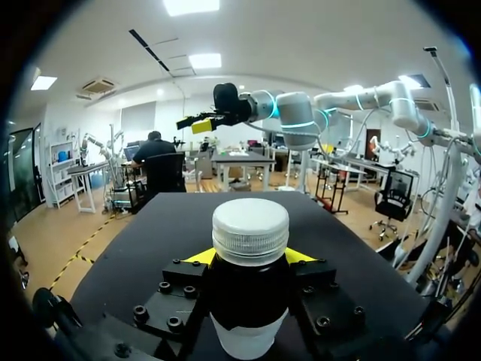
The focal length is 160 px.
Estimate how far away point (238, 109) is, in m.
0.37
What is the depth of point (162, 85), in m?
3.15
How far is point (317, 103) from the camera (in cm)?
59.1
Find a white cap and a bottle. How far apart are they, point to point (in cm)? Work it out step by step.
White cap: at (249, 226), depth: about 8.0 cm
Bottle: at (248, 283), depth: about 7.9 cm
Offset in the image plane: about 3.5 cm
Depth offset = 8.0 - 7.9 = 0.1 cm
Total distance = sqrt(offset in the image plane^2 + depth offset^2) = sqrt(3.5^2 + 0.1^2) = 3.5 cm
